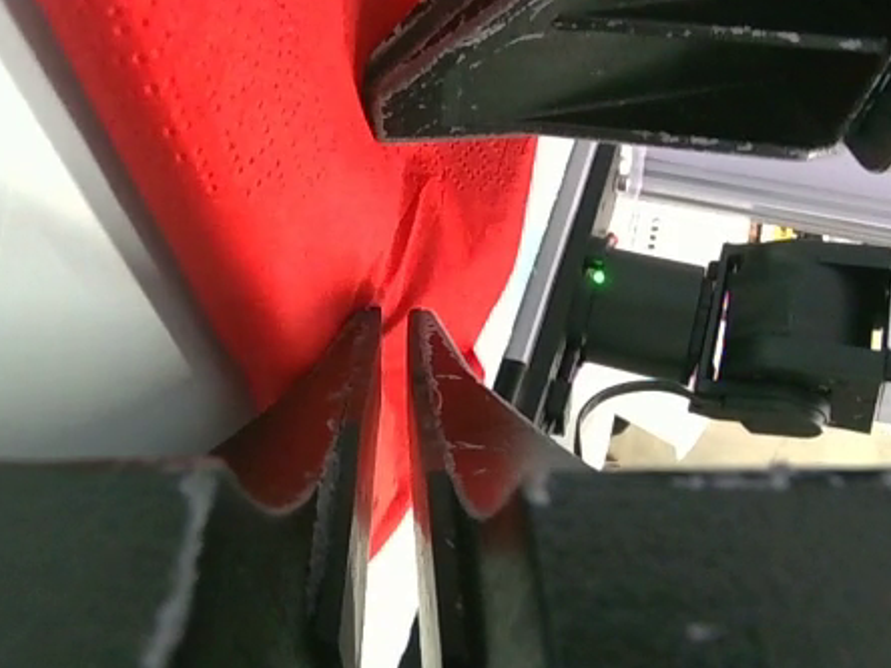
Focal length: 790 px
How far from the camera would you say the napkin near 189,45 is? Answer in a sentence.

I'd say 8.2 cm.

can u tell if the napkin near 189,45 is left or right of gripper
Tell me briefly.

Hmm, left.

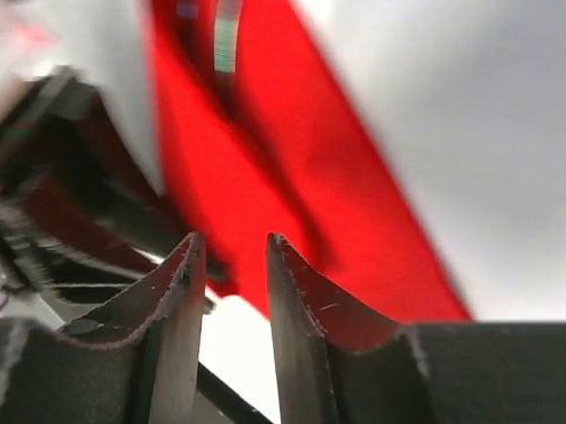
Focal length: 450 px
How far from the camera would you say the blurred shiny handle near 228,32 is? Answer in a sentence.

I'd say 17.3 cm.

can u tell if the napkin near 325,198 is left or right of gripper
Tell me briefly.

Hmm, right.

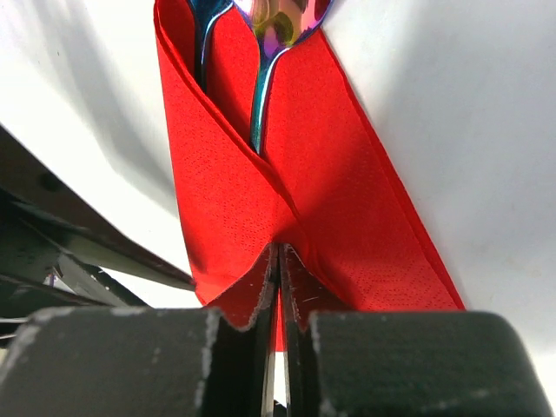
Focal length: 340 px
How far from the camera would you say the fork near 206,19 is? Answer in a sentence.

I'd say 10.0 cm.

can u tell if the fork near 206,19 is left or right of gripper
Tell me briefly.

Hmm, left.

